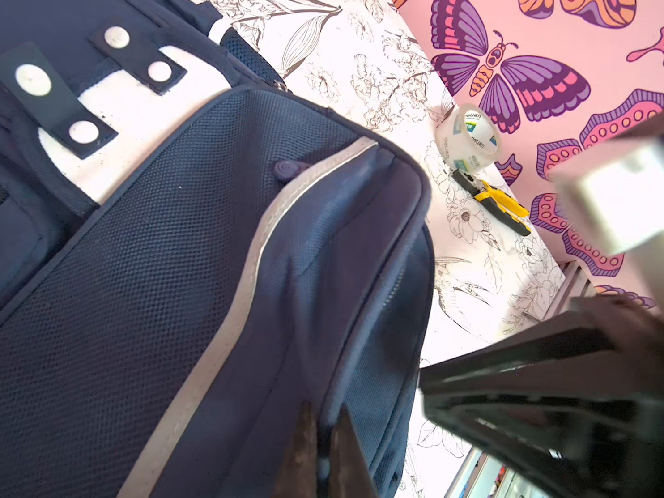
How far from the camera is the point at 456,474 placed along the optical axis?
32.5 centimetres

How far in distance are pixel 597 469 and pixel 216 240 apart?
0.186 m

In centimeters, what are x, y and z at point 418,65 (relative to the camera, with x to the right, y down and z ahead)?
(16.1, -32.3, 57.1)

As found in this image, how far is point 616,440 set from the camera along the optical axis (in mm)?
112

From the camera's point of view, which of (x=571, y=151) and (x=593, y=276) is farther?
(x=593, y=276)

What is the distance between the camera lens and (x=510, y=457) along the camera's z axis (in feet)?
0.443

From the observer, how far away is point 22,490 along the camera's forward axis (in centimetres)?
11.8

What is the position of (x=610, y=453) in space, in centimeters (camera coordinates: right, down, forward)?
(10.4, 7.2, 11.7)

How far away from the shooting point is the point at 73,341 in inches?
5.22

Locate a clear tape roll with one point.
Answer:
(467, 136)

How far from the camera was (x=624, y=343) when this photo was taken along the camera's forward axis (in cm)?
12.4

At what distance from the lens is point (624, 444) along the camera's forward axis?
109mm

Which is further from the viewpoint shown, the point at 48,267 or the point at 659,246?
the point at 48,267

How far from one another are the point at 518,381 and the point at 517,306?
404 mm

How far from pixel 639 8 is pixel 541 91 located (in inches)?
5.32

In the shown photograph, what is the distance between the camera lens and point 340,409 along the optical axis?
8.7 cm

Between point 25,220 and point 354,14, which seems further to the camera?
point 354,14

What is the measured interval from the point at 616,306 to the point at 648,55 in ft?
1.689
